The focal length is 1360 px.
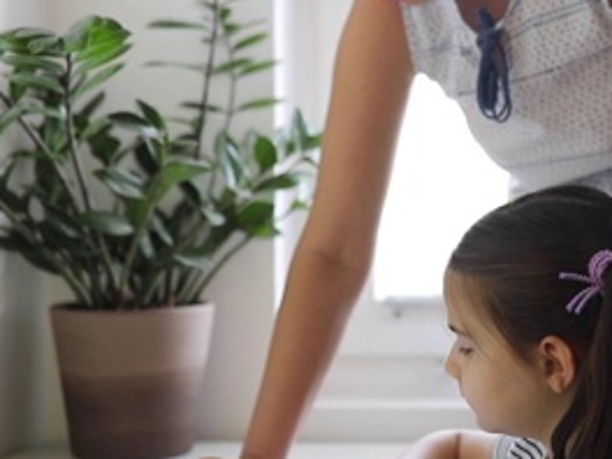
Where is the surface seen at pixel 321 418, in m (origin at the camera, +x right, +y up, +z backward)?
(0.02, -0.24, -1.73)

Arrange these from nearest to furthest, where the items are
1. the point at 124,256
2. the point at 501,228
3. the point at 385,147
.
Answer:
the point at 501,228, the point at 385,147, the point at 124,256

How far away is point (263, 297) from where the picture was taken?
1740 mm

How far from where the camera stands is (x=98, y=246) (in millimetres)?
1558

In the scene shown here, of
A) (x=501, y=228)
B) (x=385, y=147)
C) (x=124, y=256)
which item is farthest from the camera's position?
(x=124, y=256)

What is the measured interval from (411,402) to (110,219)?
0.48 metres

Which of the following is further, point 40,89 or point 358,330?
point 358,330

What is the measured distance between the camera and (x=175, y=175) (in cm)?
151

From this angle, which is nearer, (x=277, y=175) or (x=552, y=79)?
(x=552, y=79)

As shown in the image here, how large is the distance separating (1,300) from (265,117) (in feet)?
1.28

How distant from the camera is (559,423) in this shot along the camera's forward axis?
102 cm

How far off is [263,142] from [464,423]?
43 centimetres

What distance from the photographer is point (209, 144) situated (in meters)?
1.75

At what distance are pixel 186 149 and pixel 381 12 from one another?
449 millimetres

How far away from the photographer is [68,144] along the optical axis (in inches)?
60.2

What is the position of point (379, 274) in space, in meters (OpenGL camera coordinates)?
(0.10, -0.06, -1.83)

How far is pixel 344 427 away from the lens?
1.73 m

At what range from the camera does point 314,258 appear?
1.35 metres

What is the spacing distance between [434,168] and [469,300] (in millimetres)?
786

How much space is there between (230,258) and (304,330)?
1.36 ft

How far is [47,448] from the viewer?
1.73 meters

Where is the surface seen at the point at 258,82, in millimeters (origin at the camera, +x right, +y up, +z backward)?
(-60, 188, -1744)

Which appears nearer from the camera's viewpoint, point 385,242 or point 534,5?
point 534,5
